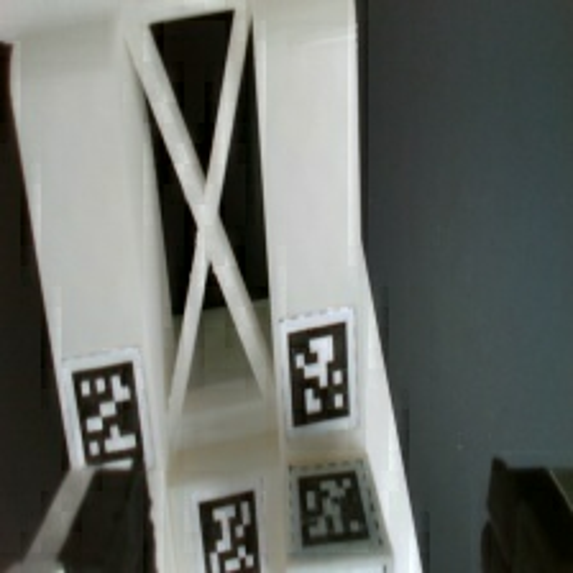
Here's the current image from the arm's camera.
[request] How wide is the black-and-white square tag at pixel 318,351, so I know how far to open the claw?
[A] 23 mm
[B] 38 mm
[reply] A
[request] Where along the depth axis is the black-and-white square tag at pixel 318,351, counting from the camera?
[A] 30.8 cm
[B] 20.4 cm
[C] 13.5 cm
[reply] C
